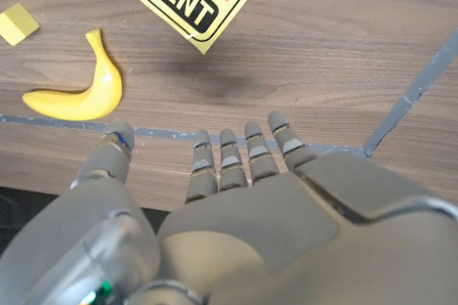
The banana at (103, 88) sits 26.3 cm from the camera.
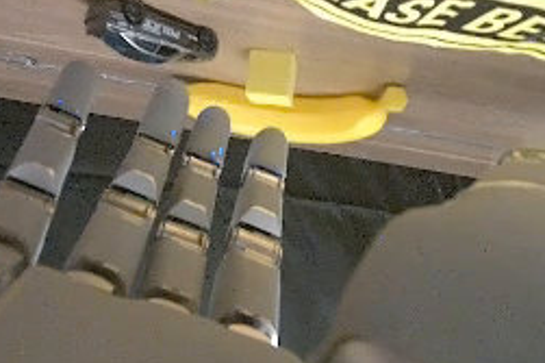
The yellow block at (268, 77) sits 29.1 cm from the camera.
